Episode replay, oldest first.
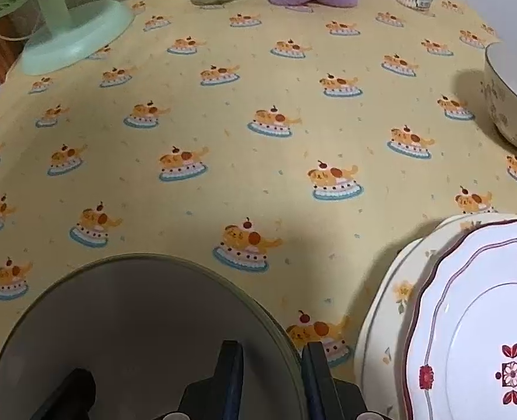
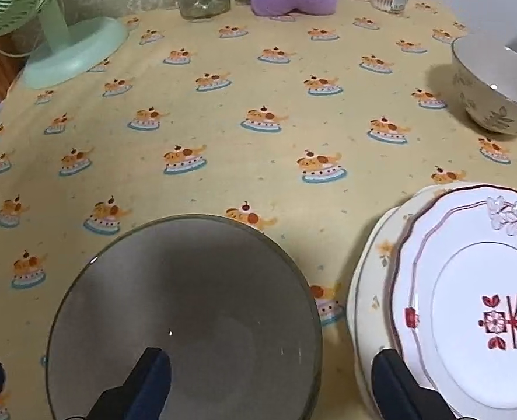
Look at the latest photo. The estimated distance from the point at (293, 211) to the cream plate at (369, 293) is 9.9cm.
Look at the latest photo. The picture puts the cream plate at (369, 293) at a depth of 18.5cm.
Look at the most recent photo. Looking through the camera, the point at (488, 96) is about 25.8cm away.
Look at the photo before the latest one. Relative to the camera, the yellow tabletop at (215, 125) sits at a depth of 29.4cm.
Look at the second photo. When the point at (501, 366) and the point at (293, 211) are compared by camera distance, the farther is the point at (293, 211).
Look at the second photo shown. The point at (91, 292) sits 16.0cm from the camera.
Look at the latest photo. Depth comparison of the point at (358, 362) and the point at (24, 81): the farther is the point at (24, 81).
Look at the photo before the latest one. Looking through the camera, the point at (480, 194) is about 24.7cm away.
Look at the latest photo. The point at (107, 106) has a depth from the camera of 36.2cm.
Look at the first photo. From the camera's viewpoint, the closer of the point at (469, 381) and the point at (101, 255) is the point at (469, 381).
